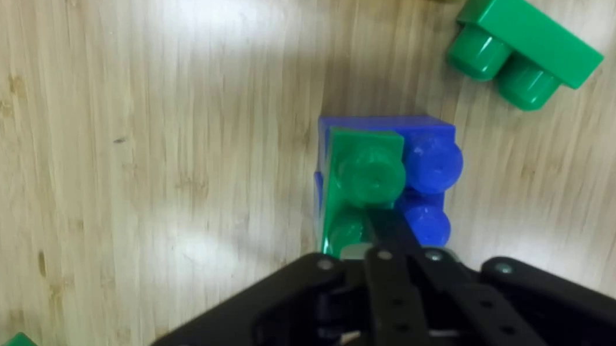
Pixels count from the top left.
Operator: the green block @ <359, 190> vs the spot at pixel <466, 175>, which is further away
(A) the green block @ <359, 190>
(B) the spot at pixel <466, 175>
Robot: B
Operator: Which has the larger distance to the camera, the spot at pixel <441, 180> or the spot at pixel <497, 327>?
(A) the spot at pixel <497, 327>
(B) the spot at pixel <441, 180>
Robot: B
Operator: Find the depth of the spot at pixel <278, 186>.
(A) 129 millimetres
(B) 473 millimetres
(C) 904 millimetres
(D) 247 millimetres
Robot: D
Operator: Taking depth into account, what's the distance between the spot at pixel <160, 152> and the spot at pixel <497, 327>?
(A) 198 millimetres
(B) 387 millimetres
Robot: A
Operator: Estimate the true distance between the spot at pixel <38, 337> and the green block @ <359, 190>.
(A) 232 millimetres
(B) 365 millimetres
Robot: A
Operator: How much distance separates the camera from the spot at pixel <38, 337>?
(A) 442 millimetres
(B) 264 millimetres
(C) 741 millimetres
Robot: B
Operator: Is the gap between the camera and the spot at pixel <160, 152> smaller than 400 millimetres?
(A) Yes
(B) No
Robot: A
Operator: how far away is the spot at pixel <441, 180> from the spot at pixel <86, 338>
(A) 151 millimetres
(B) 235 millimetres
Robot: B
